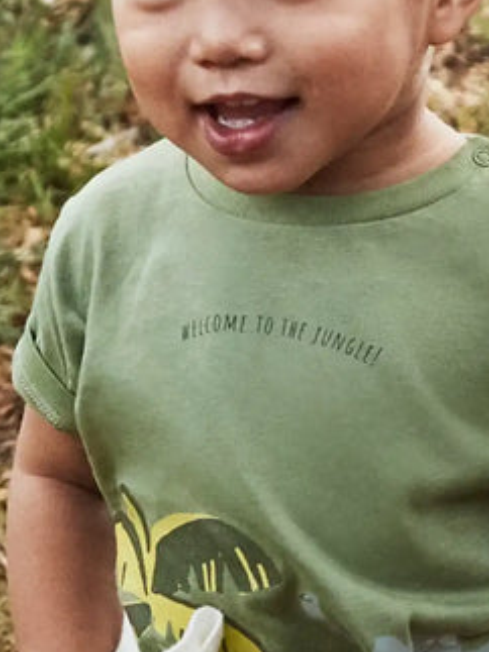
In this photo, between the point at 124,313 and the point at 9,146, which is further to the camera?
the point at 9,146

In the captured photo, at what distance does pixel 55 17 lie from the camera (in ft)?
13.7

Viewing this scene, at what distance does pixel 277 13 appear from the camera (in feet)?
4.68

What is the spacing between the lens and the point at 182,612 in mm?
1635

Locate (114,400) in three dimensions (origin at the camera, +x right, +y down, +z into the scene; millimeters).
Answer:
(-99, 57, 1612)

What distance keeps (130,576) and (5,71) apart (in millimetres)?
2263

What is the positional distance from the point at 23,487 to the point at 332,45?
1.86 ft

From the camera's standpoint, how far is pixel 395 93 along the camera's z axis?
1490 millimetres

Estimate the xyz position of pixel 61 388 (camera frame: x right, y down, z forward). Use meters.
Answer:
(-0.15, 0.05, 1.71)

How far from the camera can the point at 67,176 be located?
148 inches

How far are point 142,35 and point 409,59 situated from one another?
0.63ft

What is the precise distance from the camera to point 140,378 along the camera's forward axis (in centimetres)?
159

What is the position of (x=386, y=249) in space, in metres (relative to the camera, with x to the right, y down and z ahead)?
(0.10, -0.06, 1.54)

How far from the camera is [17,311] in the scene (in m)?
3.47

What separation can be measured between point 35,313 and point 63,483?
0.17 m

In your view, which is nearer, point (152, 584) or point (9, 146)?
point (152, 584)

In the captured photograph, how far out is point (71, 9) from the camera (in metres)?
4.22

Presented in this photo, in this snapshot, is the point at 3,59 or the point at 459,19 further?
the point at 3,59

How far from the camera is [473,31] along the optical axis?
4607 millimetres

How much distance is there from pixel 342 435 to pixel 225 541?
5.1 inches

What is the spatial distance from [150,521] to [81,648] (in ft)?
0.72
